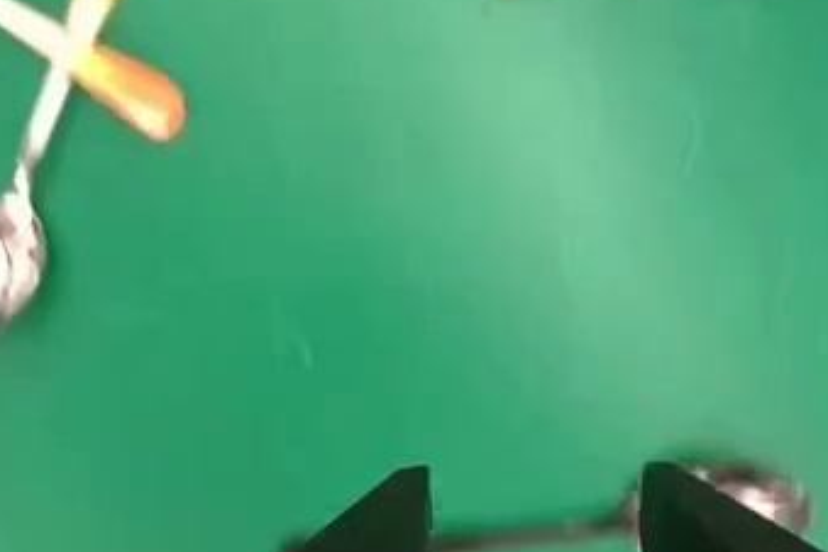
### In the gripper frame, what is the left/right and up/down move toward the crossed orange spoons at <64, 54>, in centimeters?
Move 15.3cm left and 6.1cm up.

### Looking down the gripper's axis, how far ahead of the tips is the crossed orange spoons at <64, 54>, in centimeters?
Approximately 21.5cm.

